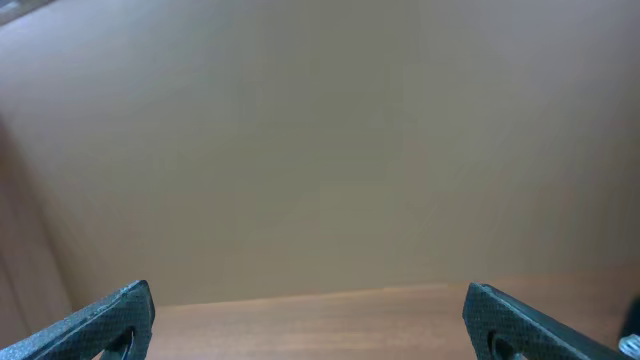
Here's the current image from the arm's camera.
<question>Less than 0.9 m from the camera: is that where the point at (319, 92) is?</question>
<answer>yes</answer>
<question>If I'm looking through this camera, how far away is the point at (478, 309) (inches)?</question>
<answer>roughly 3.5 in</answer>
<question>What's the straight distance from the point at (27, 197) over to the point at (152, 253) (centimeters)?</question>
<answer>roughly 38.6 cm</answer>
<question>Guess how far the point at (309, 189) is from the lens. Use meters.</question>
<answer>roughly 0.624 m</answer>
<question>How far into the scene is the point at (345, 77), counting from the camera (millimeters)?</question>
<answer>roughly 550 mm</answer>
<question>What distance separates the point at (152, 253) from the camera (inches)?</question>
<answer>roughly 30.5 in</answer>
